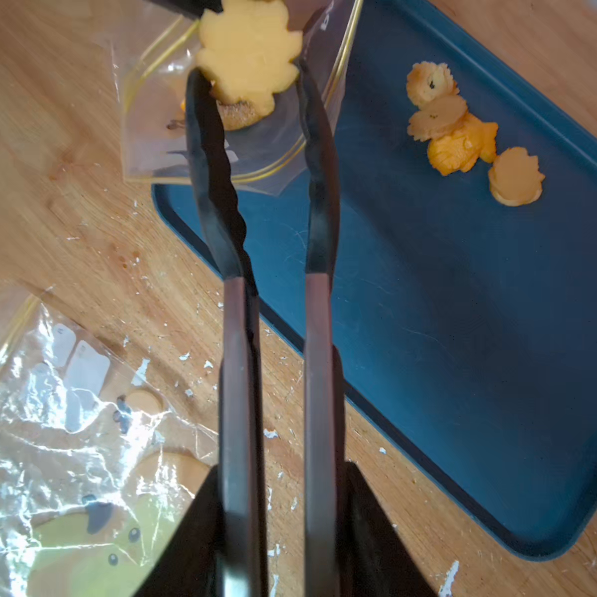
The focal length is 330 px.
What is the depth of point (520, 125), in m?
0.274
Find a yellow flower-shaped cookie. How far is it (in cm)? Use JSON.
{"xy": [248, 50], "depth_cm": 12.2}
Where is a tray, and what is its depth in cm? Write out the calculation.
Position in the image: (542, 361)
Edge pixels: (358, 409), (586, 131)
Apparent size = sqrt((586 - 358)**2 + (409 - 131)**2) = 360 px
Physical size ~ 27.5 cm
Distance = focal length * physical size / apparent size = 330 * 27.5 / 360 = 25.2 cm
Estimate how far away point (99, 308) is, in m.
0.249
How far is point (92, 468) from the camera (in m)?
0.234
